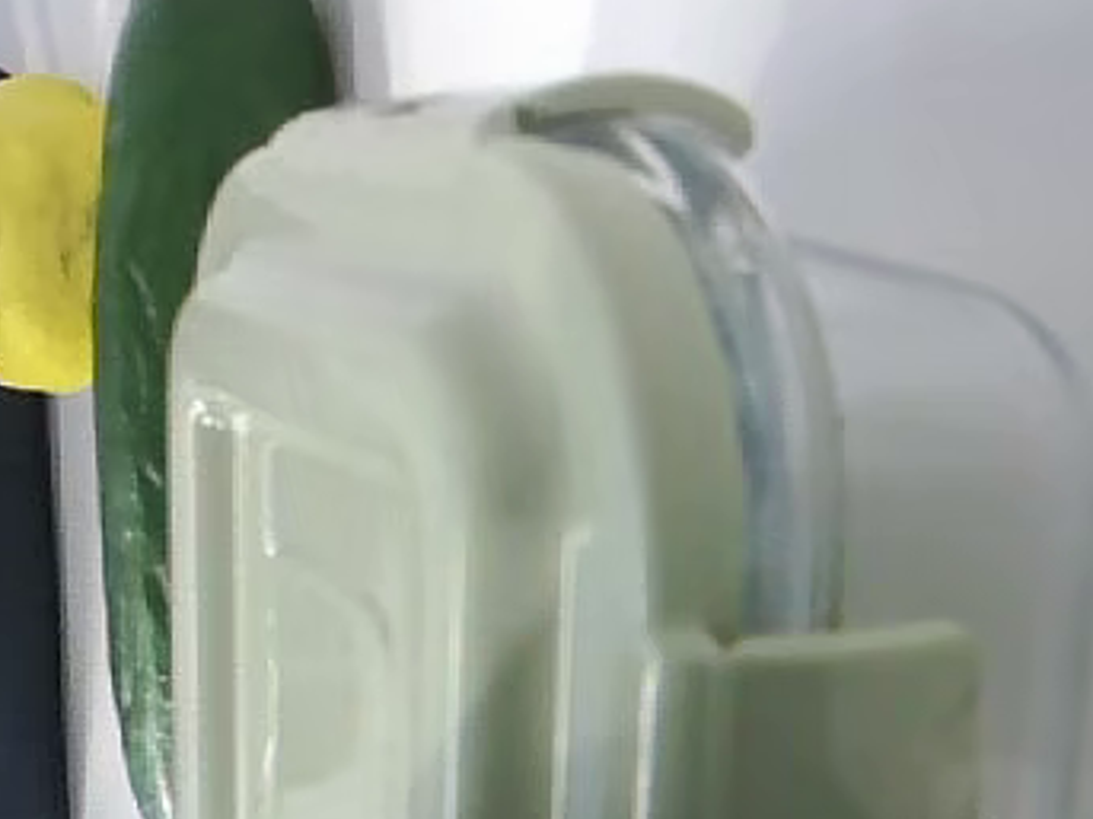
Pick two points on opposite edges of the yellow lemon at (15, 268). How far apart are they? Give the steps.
Actual size ≈ 6.7 cm
Edges: (10, 382), (25, 73)
Size in pixels = √((25 − 10)² + (382 − 73)²) = 309 px
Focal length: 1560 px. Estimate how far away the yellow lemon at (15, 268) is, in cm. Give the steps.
Distance from the camera = focal length × actual size ÷ size in pixels = 1560 × 6.7 ÷ 309 = 33.8 cm
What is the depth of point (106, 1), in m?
0.37
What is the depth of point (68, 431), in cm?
43.1
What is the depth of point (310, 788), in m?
0.14
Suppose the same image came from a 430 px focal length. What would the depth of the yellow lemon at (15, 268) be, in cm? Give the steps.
Distance from the camera = focal length × actual size ÷ size in pixels = 430 × 6.7 ÷ 309 = 9.3 cm
